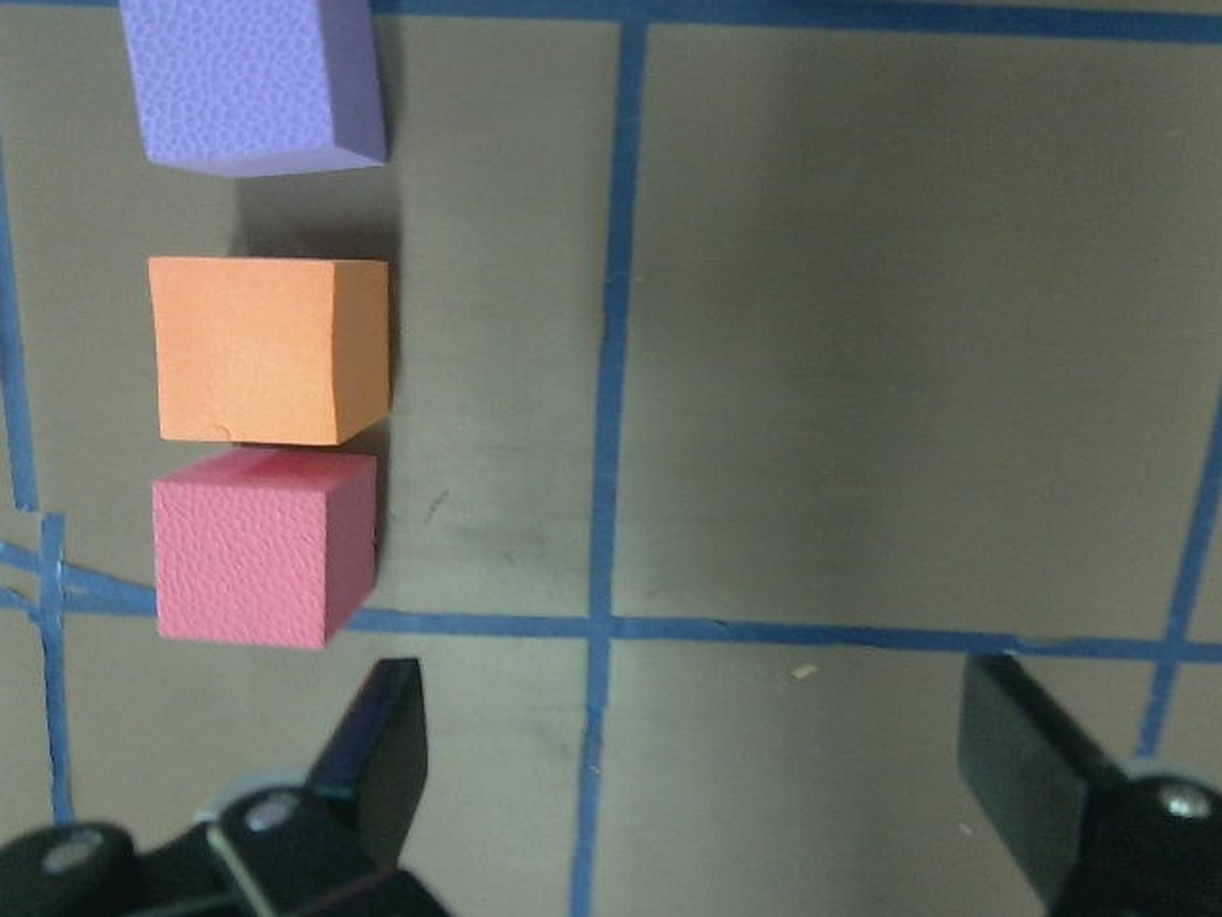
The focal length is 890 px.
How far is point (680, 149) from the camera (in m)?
0.330
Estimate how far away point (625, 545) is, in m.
0.370
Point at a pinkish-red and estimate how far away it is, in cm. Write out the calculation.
Location: (260, 545)
Edge pixels: (154, 546), (375, 550)
Size in the image = √((375 - 154)² + (550 - 546)²) = 221 px
Real size ≈ 8.2 cm
Depth = focal length × real size / size in the image = 890 × 8.2 / 221 = 33.0 cm
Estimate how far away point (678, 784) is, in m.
0.397
